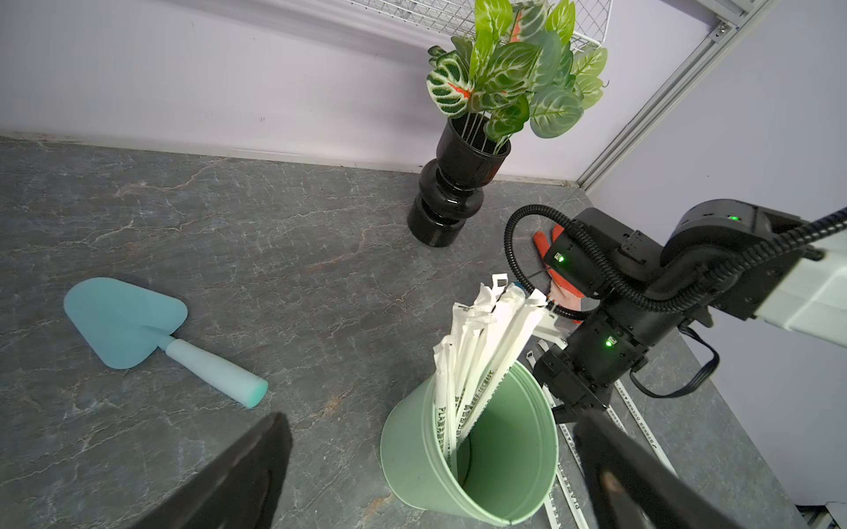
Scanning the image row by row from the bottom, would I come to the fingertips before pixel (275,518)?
no

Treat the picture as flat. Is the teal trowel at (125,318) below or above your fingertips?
above

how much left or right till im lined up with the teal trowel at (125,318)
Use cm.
left 30.0 cm

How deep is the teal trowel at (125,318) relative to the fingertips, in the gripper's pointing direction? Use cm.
17.7 cm

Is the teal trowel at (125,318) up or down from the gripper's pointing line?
down

